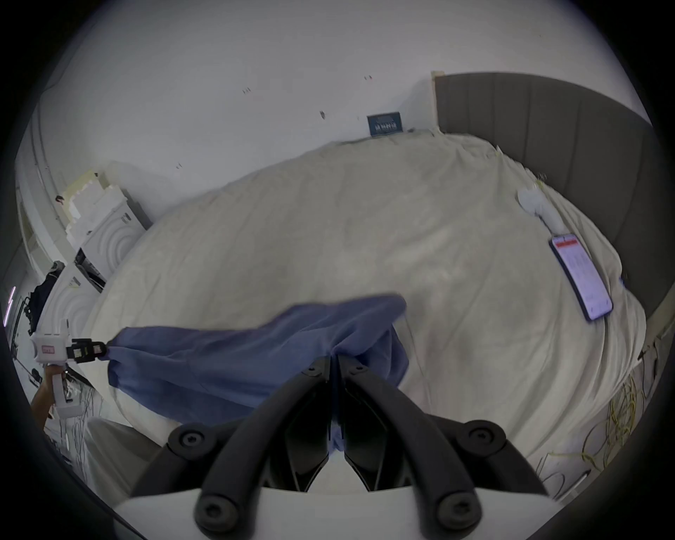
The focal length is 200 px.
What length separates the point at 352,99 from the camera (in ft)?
2.527

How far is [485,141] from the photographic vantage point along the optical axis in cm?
43.2

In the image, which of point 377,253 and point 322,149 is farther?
point 322,149

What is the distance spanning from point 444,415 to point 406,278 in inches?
6.84

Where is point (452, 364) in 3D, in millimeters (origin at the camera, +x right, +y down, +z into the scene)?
(119, 98, 172)

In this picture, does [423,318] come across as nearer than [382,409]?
No

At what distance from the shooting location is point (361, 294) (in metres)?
0.261

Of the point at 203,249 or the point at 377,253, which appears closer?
the point at 377,253

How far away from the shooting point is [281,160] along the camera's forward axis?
998 millimetres

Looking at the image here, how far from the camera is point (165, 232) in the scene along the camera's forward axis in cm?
73.3

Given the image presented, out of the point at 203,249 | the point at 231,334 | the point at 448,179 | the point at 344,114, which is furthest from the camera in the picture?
the point at 344,114

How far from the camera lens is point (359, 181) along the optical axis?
46.7cm

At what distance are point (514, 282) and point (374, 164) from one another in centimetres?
47.6

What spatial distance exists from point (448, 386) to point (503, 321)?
10.4 centimetres

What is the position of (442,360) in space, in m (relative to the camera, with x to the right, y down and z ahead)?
(0.110, 0.094, 0.179)

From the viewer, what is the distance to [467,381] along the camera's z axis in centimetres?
15.5

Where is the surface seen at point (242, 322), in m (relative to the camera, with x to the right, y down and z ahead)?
(-0.147, 0.079, 0.278)

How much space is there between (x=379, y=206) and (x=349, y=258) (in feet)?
0.453

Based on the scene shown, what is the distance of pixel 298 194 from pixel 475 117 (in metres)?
0.668

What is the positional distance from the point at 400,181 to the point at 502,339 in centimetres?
37.9

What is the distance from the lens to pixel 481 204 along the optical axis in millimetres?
304

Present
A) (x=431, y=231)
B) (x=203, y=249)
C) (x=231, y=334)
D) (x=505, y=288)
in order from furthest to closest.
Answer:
(x=203, y=249) > (x=431, y=231) > (x=231, y=334) > (x=505, y=288)

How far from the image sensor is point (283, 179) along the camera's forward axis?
64.7 cm
